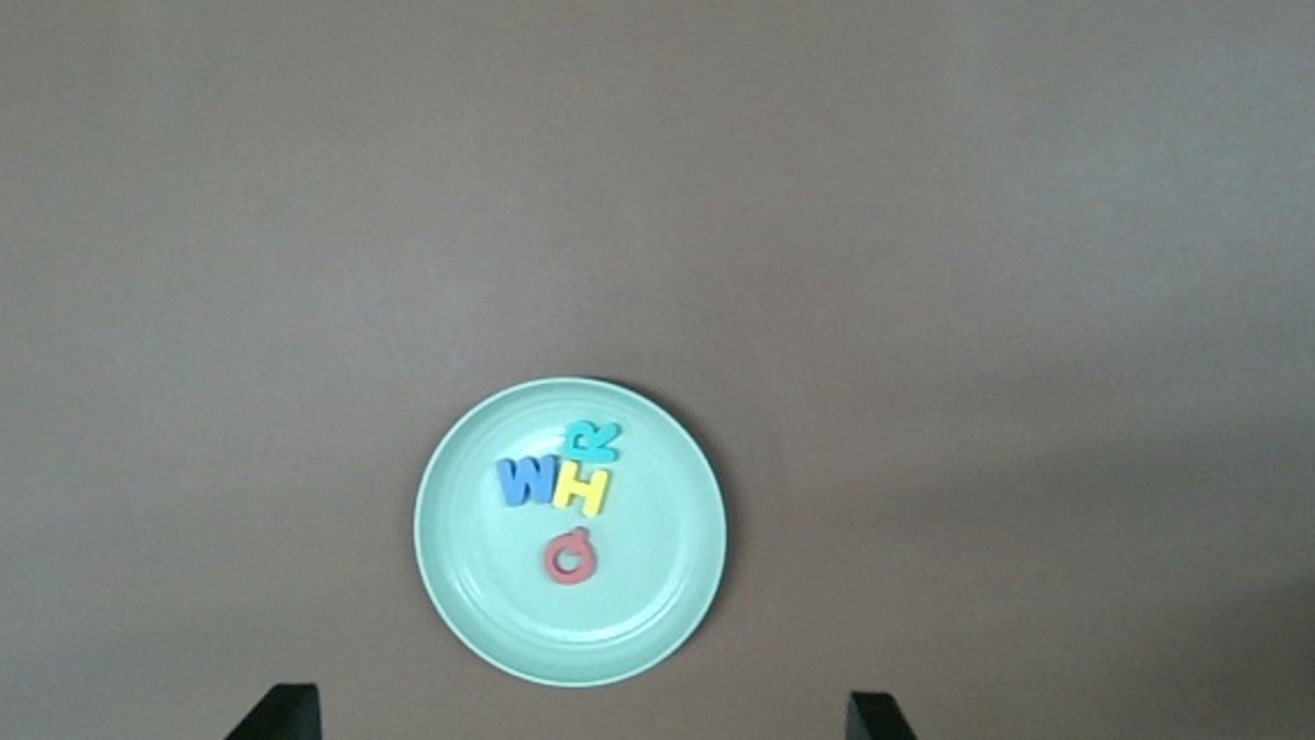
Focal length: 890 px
* **the mint green plate width across:** 201 millimeters
* **the mint green plate range from camera:** 595 millimeters
